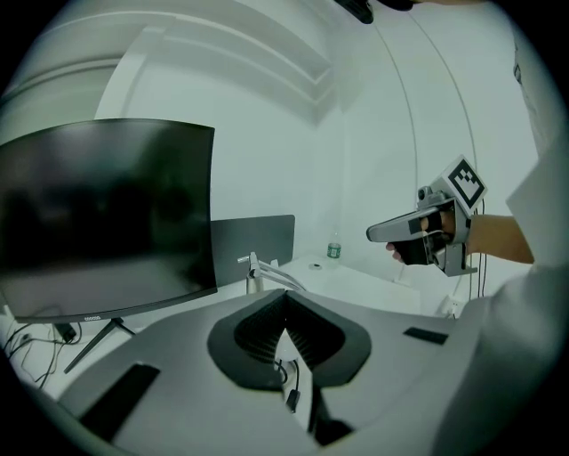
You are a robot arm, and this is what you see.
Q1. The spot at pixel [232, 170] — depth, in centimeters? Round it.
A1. 45cm.

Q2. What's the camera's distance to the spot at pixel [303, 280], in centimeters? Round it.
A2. 53cm.

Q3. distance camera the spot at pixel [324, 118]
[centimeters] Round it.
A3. 68cm.

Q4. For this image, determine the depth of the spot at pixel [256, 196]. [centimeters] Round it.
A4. 53cm.

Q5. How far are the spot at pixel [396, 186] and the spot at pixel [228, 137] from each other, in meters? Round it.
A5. 0.78m.

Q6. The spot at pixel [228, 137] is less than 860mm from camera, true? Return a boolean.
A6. True

